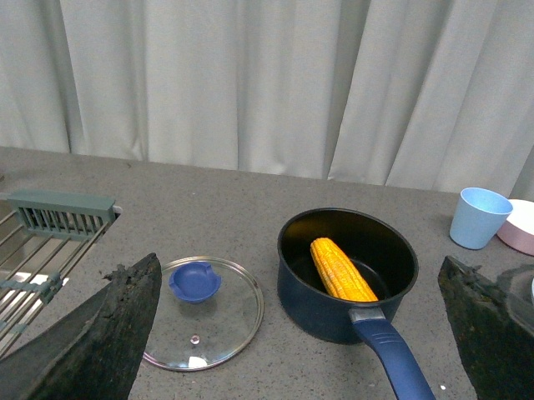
How distant is the pot at (385, 257) from the gripper fingertips?
A: 39 centimeters
B: 20 centimeters
C: 10 centimeters
D: 75 centimeters
A
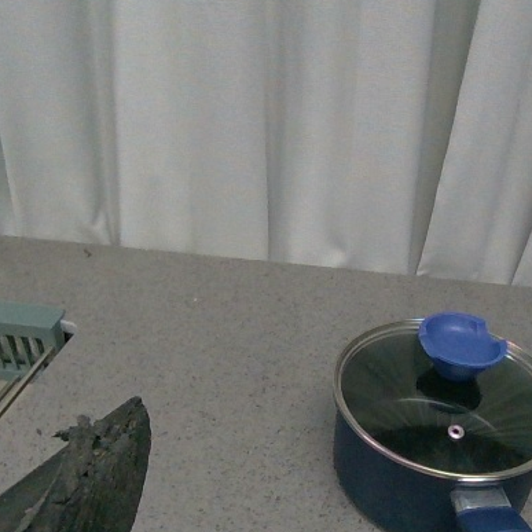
How distant is the pot at (424, 480) from the gripper fingertips?
A: 26 centimeters
B: 14 centimeters
A
